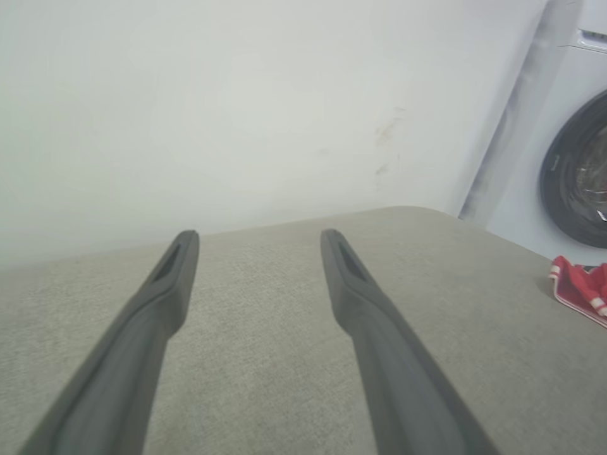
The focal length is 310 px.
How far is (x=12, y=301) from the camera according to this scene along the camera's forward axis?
224mm

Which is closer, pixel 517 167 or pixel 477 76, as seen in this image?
pixel 477 76

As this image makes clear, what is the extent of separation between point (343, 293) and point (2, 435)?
19.8 cm

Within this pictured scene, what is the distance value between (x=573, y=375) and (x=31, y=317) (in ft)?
1.433

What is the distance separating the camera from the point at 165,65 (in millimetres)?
396

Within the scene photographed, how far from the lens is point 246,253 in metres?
0.354

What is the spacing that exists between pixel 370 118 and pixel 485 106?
457 mm

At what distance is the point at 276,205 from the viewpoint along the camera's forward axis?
2.050 ft

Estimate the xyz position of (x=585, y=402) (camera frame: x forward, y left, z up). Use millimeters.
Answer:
(248, -215, -134)

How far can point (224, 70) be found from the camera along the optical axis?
450 millimetres

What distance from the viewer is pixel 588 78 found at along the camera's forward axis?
0.810 metres

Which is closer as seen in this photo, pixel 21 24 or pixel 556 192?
pixel 21 24

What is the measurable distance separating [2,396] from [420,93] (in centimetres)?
83.9

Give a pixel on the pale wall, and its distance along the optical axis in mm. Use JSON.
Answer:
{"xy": [119, 95], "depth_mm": 378}

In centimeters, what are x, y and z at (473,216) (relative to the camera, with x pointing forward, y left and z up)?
(106.6, -55.4, 3.8)

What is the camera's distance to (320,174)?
66.1cm

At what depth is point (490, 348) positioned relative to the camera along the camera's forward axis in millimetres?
277

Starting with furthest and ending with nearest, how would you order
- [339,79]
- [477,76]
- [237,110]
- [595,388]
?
[477,76] > [339,79] > [237,110] > [595,388]
